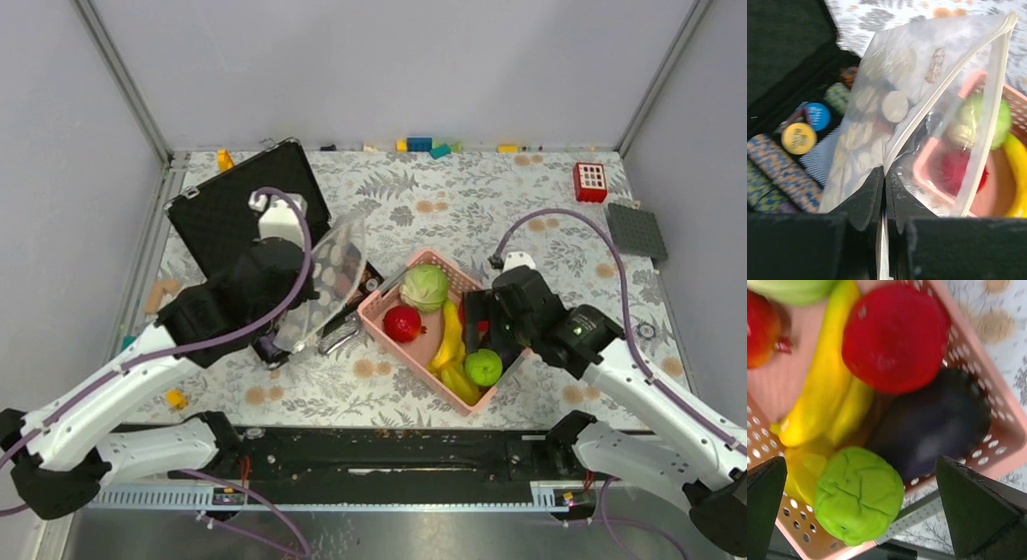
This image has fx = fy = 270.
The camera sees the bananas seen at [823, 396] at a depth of 20.9 cm.
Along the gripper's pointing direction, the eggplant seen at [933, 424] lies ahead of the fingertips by 4.7 cm.
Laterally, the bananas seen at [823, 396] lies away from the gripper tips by 3.0 cm to the left.
